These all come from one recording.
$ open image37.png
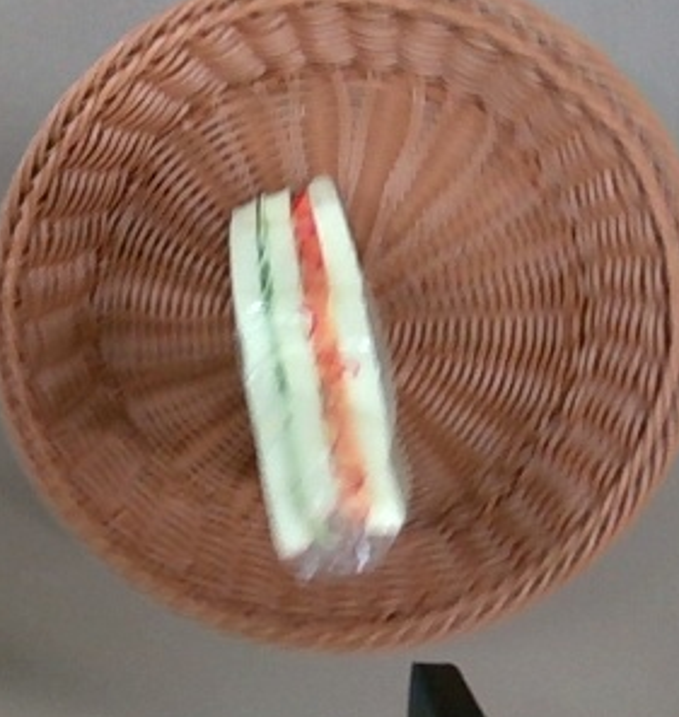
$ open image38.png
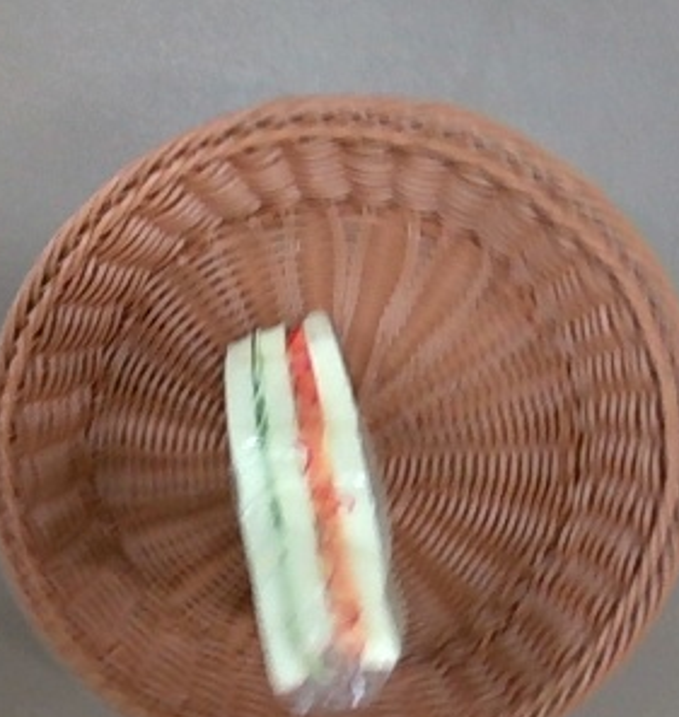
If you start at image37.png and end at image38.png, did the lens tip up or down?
up
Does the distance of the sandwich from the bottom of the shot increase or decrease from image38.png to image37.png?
increase
